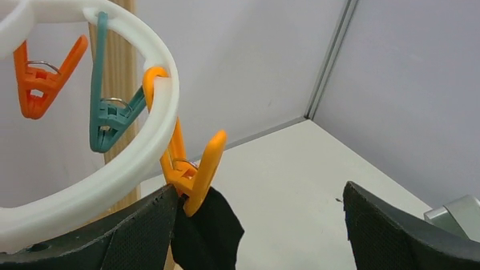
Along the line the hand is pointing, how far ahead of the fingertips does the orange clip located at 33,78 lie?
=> 5.7 cm
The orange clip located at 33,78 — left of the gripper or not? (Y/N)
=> Y
